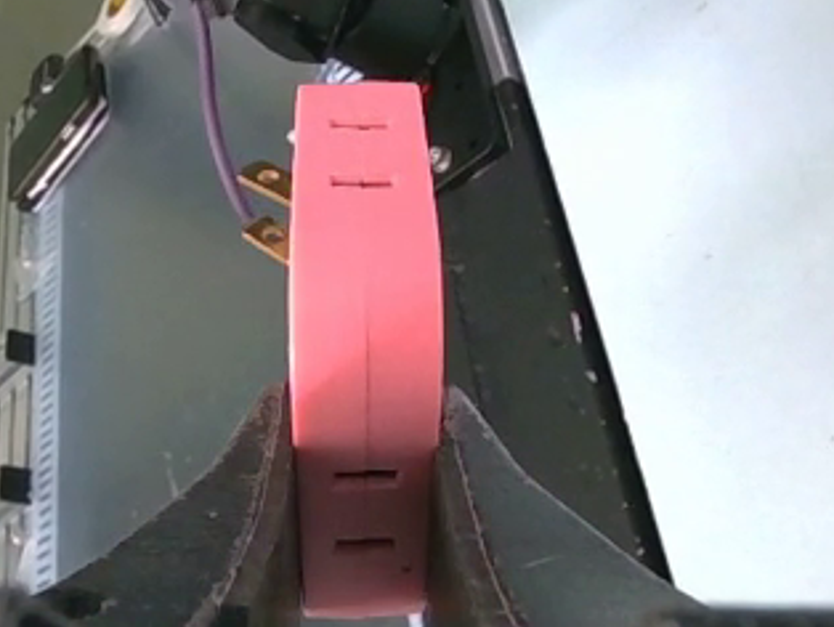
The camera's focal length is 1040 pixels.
Hey, could you tell me where the pink power strip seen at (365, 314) sits relative to the gripper camera? Give me x, y, z in millimeters, with the axes defined as x right, y down, z forward. (-2, 3, 115)
